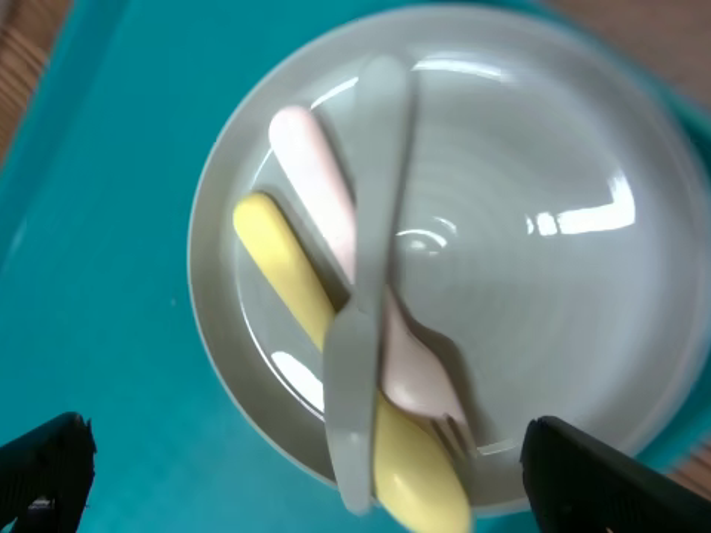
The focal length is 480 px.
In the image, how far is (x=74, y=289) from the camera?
0.246 metres

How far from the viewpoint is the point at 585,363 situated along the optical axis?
183 mm

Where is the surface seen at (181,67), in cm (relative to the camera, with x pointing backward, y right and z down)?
(-21.4, -8.1, -9.2)

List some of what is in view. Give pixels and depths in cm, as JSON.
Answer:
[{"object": "yellow spoon", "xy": [283, 282], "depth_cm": 19.7}, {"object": "grey utensil", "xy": [378, 176], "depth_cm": 19.1}, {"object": "pale fork", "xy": [319, 176], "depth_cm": 19.4}]

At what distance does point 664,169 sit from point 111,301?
244mm

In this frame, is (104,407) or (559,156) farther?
(104,407)

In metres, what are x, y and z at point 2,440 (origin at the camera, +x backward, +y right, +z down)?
(-0.275, -0.219, 0.108)

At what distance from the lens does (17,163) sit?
0.233 m

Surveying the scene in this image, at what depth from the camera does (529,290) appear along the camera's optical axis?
0.186 meters

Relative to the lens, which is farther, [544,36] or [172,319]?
[172,319]

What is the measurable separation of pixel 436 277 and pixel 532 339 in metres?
0.042

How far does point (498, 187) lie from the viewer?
183 millimetres

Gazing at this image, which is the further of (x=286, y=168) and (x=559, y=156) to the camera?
(x=286, y=168)

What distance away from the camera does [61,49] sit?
0.706 feet

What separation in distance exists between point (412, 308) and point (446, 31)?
103 millimetres

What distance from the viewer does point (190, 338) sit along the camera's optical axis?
23.0cm

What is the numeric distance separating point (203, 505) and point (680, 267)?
233 millimetres

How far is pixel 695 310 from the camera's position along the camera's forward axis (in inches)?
6.42
